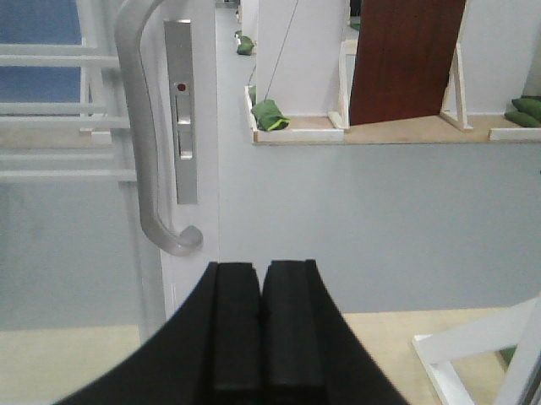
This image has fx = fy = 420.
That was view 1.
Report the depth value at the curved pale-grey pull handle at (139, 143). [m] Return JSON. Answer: {"estimate_m": 0.42}
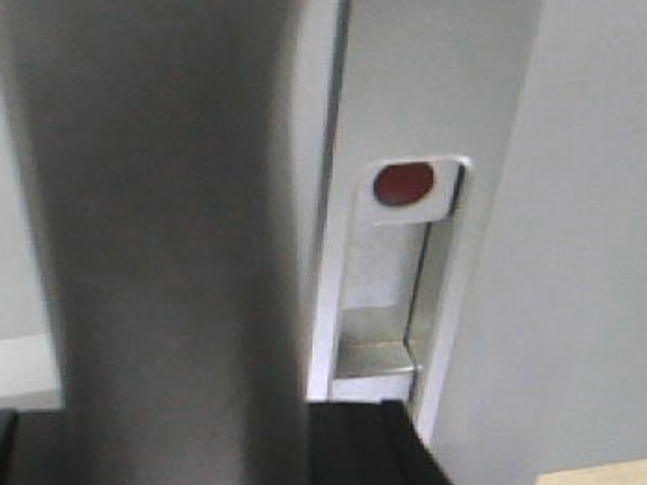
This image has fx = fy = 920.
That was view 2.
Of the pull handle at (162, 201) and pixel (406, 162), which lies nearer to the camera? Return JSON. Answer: {"estimate": "pull handle at (162, 201)"}
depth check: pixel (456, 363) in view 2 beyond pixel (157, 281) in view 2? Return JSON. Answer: {"estimate": true}
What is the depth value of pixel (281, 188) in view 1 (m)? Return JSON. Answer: {"estimate_m": 2.23}
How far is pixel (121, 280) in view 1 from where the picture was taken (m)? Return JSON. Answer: {"estimate_m": 0.59}
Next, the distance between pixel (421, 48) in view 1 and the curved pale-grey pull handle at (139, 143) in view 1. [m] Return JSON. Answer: {"estimate_m": 2.91}
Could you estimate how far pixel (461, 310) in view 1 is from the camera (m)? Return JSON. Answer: {"estimate_m": 1.44}
